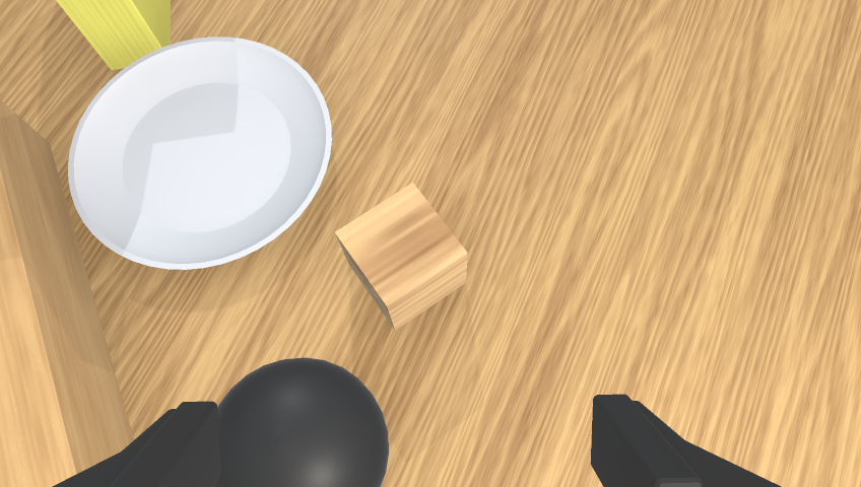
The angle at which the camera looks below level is 69°.
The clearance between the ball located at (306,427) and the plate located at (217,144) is 6.4 cm.
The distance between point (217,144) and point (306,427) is 17.9 cm.
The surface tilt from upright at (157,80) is 67°.
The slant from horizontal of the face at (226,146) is 0°.
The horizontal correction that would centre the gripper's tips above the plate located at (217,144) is 19.6 cm.
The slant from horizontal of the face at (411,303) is 90°.
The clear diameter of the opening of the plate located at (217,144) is 12.8 cm.
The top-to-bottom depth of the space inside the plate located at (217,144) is 1.0 cm.
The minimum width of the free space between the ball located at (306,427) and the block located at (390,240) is 3.0 cm.
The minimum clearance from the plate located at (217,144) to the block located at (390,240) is 3.1 cm.
